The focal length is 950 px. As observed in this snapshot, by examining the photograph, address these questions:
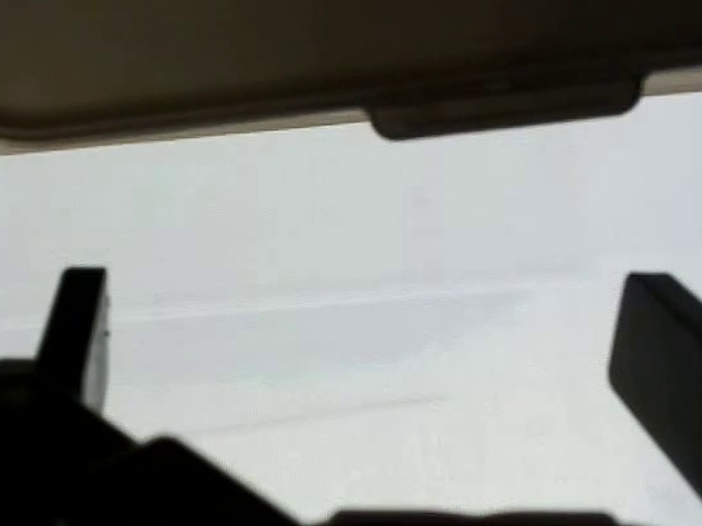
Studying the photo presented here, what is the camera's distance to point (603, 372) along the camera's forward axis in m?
0.74

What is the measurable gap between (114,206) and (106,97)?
59.4 centimetres

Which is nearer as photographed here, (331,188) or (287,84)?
(287,84)

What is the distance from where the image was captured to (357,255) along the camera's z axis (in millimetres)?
744

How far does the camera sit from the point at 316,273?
741 millimetres

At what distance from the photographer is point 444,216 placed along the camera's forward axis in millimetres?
750

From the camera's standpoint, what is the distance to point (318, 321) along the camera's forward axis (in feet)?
2.42

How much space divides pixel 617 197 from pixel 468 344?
0.515 ft

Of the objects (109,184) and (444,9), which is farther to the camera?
(109,184)

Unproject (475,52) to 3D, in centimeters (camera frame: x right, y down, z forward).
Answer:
(2.1, -3.6, 16.5)

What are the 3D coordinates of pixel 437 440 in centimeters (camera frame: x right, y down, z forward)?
(6.0, 12.9, 72.7)

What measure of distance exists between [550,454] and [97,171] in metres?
0.40

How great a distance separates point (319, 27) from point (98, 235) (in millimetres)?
608

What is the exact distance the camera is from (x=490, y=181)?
754 mm

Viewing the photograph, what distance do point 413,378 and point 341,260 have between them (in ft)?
0.33

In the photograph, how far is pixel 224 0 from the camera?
0.539 ft

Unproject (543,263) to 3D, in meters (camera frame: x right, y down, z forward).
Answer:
(0.140, -0.001, 0.746)

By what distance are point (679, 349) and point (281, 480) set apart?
23.52 inches

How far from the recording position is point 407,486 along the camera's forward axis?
722mm

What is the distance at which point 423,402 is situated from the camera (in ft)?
2.40

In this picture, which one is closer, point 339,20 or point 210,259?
point 339,20
